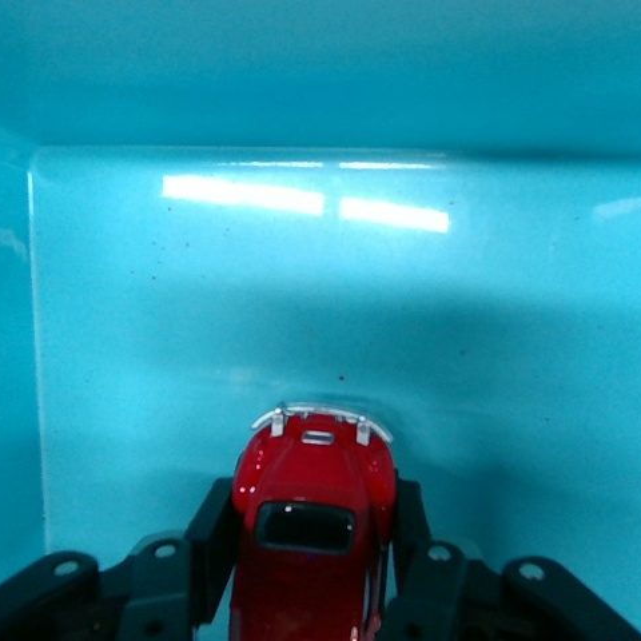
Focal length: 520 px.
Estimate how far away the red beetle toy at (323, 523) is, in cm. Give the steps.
True size: about 3.7 cm
Opposite edges: (243, 522), (391, 525)
Size in the image = sqrt((391 - 243)^2 + (525 - 522)^2) = 148 px
Depth = focal length * true size / size in the image = 520 * 3.7 / 148 = 13.0 cm
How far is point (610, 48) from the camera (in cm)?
9.2
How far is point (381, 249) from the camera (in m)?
0.170
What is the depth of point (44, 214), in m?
0.171
